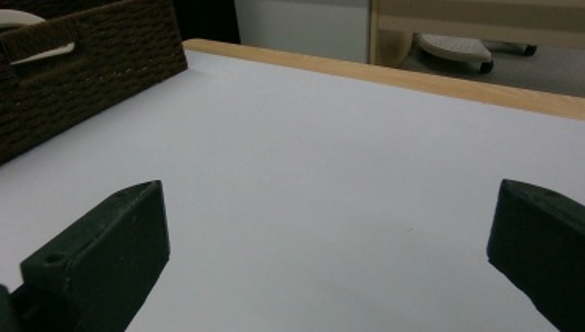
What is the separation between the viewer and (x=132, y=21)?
45.7 cm

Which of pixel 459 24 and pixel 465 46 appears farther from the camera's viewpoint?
pixel 465 46

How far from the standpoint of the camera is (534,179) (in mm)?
288

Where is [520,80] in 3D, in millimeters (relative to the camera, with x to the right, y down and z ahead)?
(1084, -406, 1598)

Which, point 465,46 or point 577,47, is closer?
point 577,47

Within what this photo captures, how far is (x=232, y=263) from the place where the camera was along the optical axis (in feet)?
0.83

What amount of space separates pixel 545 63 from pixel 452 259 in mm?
1972

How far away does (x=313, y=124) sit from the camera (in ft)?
1.28

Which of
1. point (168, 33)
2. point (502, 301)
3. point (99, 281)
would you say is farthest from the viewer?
point (168, 33)

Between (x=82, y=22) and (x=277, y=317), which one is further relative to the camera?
(x=82, y=22)

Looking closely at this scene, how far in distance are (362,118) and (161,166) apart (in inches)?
8.89

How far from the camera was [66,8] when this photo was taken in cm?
60.9

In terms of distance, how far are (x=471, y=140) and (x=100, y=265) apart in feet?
1.15

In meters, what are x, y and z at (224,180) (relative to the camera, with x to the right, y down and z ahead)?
(-0.066, 0.014, 0.330)

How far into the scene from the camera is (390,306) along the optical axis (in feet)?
0.71

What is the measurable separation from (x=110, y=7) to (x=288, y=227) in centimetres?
37.1

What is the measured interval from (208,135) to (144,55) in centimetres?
19.0

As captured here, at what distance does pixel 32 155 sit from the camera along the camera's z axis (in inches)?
15.68

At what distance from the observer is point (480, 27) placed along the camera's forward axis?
4.100ft

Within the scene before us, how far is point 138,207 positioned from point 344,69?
0.50m

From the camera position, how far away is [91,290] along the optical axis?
6.2 centimetres

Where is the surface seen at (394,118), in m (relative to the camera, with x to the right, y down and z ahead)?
(0.116, -0.054, 0.383)

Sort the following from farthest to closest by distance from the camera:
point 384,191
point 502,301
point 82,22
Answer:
point 82,22 > point 384,191 > point 502,301
